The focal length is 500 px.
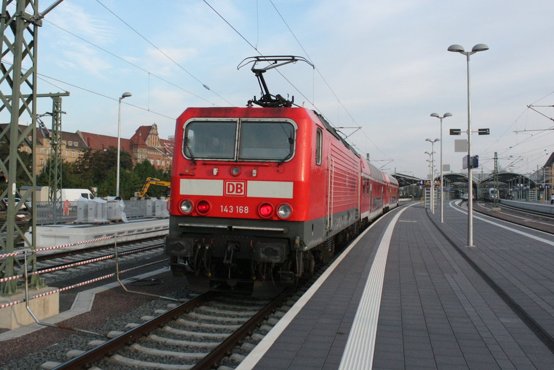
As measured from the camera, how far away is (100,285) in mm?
9514

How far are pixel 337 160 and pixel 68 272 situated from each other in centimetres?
642

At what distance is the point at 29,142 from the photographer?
7.54 m

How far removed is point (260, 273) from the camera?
778 cm

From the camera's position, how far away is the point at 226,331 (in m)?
6.86

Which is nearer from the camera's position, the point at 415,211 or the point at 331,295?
the point at 331,295

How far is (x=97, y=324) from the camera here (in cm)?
697

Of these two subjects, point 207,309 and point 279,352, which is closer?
point 279,352

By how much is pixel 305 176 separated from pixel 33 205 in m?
4.08

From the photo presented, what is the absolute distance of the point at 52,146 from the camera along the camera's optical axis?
81.7 ft

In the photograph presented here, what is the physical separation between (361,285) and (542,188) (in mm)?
76832

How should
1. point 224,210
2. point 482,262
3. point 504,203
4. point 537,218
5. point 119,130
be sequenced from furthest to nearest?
point 504,203 → point 537,218 → point 119,130 → point 482,262 → point 224,210

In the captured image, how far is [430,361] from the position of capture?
17.1 feet

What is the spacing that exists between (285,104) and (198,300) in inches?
155

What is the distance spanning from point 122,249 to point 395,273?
862 centimetres

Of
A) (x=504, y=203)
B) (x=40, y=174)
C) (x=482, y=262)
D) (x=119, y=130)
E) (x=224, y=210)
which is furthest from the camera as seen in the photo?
(x=504, y=203)

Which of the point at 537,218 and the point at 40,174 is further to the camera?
the point at 40,174

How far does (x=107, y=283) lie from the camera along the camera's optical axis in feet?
31.9

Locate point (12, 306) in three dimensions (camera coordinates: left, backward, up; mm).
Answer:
(3480, -6617, -1593)

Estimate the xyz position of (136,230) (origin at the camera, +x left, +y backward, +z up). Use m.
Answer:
(5.58, -19.91, -1.78)

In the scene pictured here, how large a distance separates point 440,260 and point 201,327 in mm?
7674

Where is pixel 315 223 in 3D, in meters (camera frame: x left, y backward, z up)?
(-0.65, -8.43, -0.65)

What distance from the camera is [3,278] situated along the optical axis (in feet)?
22.2
